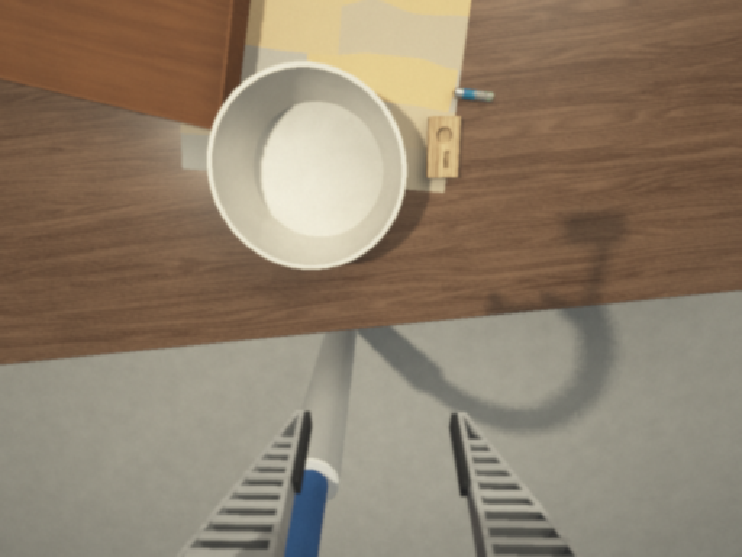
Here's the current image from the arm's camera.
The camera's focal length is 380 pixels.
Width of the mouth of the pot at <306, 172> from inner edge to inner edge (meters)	0.195
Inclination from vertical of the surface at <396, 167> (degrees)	12
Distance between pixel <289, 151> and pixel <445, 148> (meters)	0.187
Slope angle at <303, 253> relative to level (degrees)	78
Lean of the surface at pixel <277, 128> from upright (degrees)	89
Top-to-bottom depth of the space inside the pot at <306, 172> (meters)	0.080
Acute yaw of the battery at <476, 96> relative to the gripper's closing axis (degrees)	7
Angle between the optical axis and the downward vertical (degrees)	16
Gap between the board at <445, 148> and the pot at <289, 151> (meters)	0.044
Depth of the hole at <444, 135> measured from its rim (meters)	0.010
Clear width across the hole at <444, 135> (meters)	0.018
